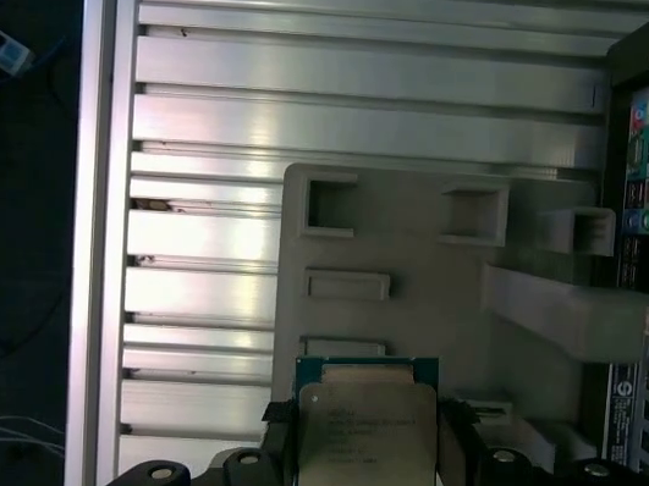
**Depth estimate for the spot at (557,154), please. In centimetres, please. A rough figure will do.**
33 centimetres.

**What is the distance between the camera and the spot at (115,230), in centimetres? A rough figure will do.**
34 centimetres.

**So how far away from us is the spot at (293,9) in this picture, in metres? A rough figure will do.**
0.33 metres.

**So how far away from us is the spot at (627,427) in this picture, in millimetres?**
325 millimetres.

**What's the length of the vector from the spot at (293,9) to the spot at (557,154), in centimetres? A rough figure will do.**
21 centimetres.

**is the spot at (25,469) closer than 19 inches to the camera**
No.

